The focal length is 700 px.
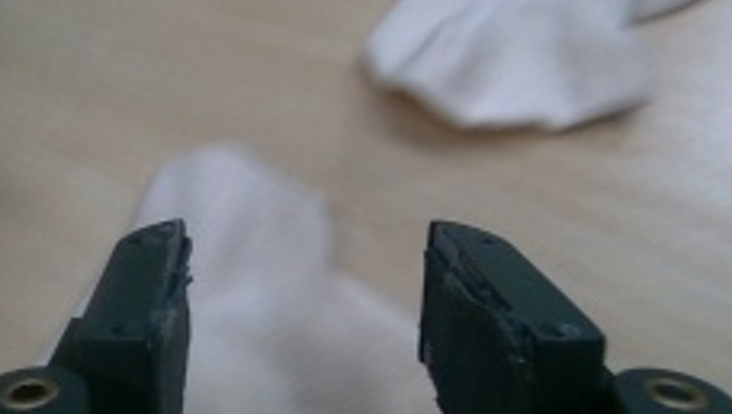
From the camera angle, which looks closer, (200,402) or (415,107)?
(200,402)

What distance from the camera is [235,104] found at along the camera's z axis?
19.8cm

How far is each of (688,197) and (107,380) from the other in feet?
0.512

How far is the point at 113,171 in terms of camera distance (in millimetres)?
181

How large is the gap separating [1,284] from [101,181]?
0.038 m

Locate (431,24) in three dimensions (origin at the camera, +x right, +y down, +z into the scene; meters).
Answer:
(0.018, -0.052, 0.207)

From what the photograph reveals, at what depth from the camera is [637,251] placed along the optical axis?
0.169m

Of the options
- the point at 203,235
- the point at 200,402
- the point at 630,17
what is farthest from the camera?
the point at 630,17

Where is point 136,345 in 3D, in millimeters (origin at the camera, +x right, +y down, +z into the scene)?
(-21, 13, 61)

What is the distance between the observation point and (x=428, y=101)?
193 millimetres

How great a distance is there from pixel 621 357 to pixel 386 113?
86 mm

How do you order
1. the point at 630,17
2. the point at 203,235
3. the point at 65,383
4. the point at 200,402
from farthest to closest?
the point at 630,17, the point at 203,235, the point at 200,402, the point at 65,383

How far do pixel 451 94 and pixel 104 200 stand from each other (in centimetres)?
9.5

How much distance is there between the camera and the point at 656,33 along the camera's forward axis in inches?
8.66

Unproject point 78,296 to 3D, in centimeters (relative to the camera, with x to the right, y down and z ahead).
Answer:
(-6.8, 2.1, 15.6)

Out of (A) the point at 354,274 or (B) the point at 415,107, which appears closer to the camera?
(A) the point at 354,274

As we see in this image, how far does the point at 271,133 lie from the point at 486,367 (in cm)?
12.4

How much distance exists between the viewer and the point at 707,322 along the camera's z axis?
158 mm

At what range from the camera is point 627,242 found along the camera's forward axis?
17.1 centimetres

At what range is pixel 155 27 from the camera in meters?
0.221

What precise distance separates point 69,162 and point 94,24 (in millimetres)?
62

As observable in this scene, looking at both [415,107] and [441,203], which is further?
[415,107]

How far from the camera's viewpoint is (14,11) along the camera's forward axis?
0.741 feet
